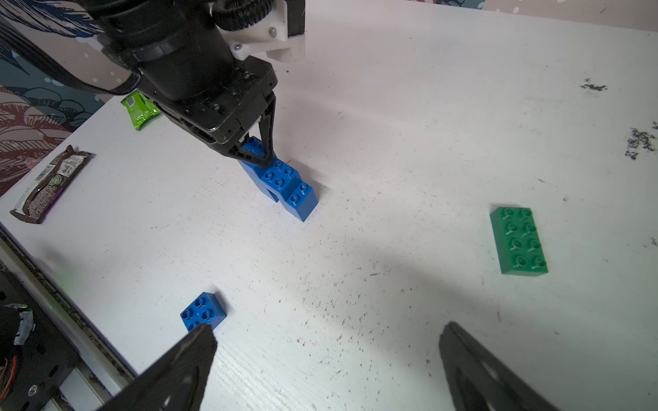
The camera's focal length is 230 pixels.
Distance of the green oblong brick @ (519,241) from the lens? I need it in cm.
It's 23 cm away.
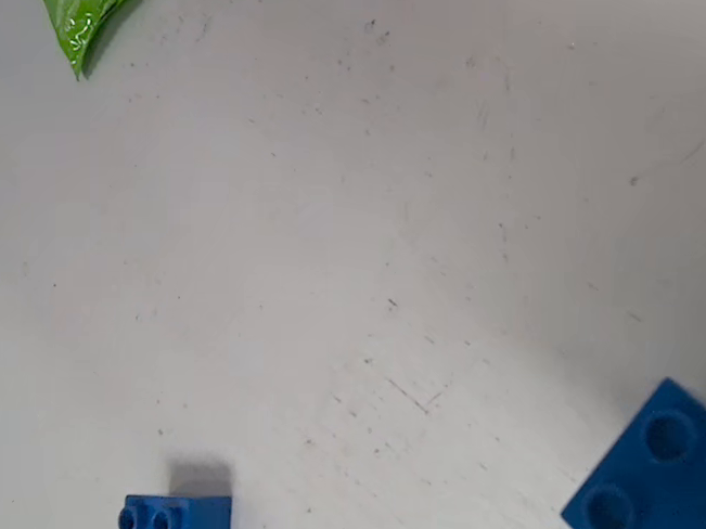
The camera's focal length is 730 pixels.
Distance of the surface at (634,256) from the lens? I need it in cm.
It's 19 cm away.
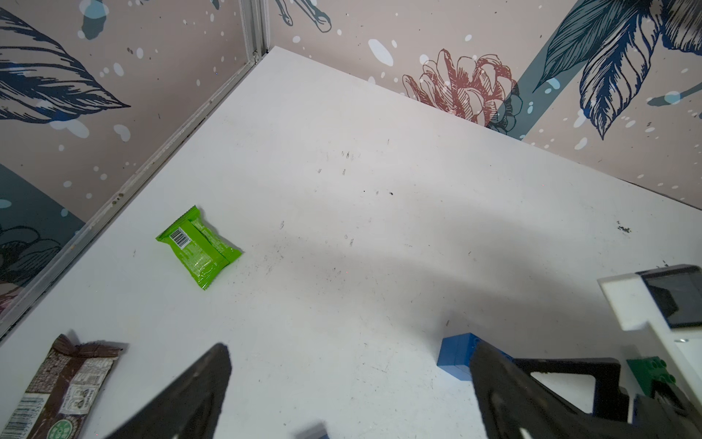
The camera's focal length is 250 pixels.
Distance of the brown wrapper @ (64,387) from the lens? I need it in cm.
It's 21 cm away.
